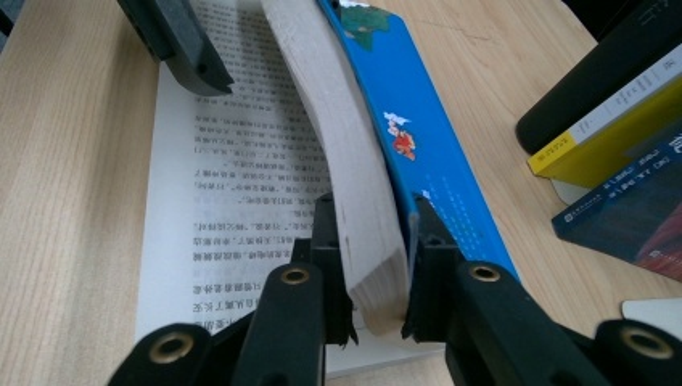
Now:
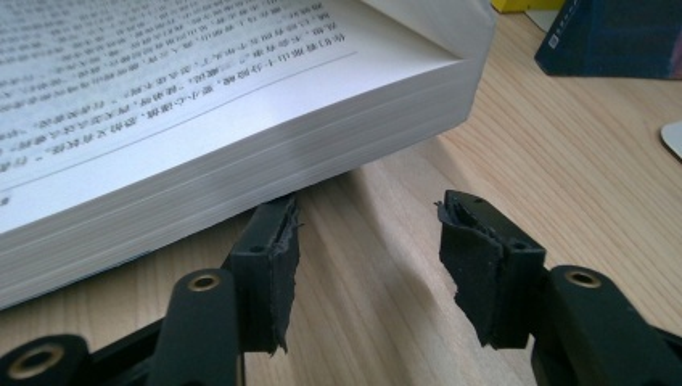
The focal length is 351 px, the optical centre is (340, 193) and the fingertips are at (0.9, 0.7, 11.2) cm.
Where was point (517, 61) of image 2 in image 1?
[539, 220]
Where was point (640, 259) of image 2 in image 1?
out of view
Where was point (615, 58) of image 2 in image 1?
[604, 241]
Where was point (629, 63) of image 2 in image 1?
[612, 247]
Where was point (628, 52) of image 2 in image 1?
[613, 240]
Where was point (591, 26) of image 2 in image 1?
[596, 220]
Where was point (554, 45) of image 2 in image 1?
[568, 220]
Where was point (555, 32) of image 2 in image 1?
[571, 213]
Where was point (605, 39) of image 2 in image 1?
[602, 229]
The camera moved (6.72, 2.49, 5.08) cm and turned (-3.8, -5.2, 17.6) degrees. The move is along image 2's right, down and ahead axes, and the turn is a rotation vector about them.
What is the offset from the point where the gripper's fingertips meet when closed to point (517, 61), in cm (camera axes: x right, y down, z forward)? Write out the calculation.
Same point in image 1: (539, 220)
Lens distortion: small
With the camera's turn undone = (539, 220) rotated by (3.8, 5.2, -17.6) degrees = (579, 128)
Disparity in y = 128 - 61 = 67 px
Pixels from centre = 128 - 193 = -65 px
Depth = (focal length × move down - pixels from centre × move ahead) / disparity = (351 × 2.49 - (-65) × 5.08) / 67 = (873.99 - (-330.2)) / 67 = 1204.19 / 67 = 18.0 cm
Right of the camera = (x - centre x) × depth / focal length = (517 - 340) × 18.0 / 351 = 9.1 cm
Down from the camera = (y - centre y) × depth / focal length = (61 - 193) × 18.0 / 351 = -6.8 cm
From the fingertips = (right, down, depth) - fingertips = (9.1, -6.8, 18.0) - (0.9, 0.7, 11.2) = (8.2, -7.5, 6.8) cm
Would the fingertips close on that exact spot? no
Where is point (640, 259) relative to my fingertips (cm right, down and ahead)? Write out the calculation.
Same point in image 1: out of view, so can't triangulate
Estimated depth ≈ 12.7 cm
Right of the camera = (x - centre x) × depth / focal length = (640 - 340) × 12.7 / 351 = 10.9 cm
Down from the camera = (y - centre y) × depth / focal length = (259 - 193) × 12.7 / 351 = 2.4 cm
From the fingertips = (right, down, depth) - fingertips = (10.9, 2.4, 12.7) - (0.9, 0.7, 11.2) = (10.0, 1.7, 1.5) cm
Would the fingertips close on that exact spot? no
